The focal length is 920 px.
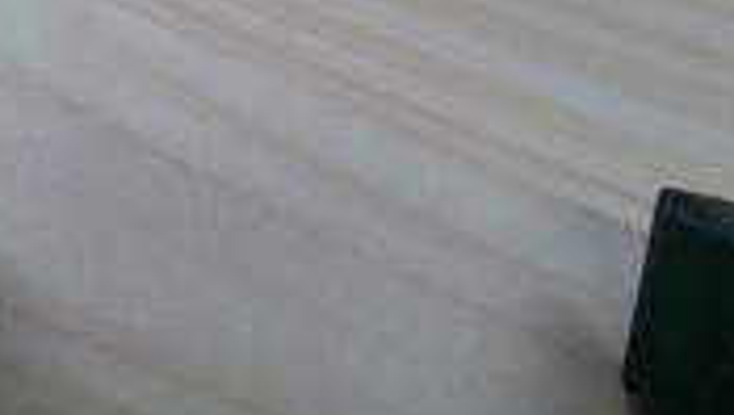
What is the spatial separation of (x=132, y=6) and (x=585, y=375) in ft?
0.24

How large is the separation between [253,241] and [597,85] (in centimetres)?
5.1

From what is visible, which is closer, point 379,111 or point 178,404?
point 178,404

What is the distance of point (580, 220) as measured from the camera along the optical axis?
0.387ft

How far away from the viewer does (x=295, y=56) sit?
0.12 meters

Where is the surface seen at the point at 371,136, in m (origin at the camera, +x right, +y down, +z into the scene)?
(0.000, -0.009, 0.118)

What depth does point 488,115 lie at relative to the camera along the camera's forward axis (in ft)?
0.40

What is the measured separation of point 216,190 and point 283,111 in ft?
0.05

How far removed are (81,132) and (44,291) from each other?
0.02 metres

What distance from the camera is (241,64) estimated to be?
119mm

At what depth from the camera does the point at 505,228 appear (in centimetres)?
11.6

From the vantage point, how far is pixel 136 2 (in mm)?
121

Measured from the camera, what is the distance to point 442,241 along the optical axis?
0.372ft

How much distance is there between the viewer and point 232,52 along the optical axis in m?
0.12

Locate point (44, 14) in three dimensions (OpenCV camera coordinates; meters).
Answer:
(-0.043, -0.026, 0.117)

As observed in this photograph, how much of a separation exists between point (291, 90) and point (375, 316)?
0.03 m

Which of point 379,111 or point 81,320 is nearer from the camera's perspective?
point 81,320

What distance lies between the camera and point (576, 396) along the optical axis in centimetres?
10.8

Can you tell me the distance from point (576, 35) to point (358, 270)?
0.05 metres

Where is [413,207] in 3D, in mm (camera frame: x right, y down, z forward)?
(5, 0, 115)
